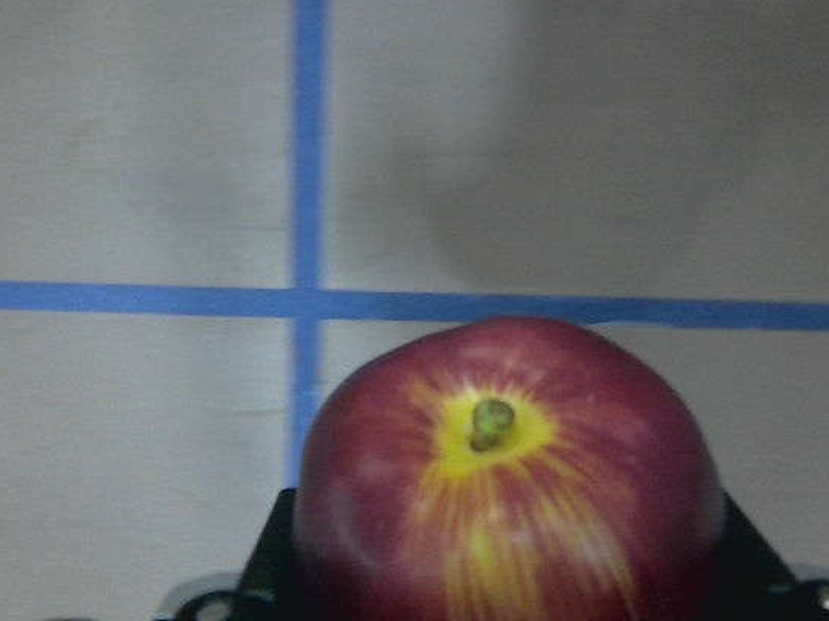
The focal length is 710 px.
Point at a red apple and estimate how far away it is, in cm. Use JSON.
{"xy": [505, 471], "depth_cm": 12.5}
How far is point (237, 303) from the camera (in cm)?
22.9
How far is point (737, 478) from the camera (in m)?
0.253
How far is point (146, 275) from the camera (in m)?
0.226
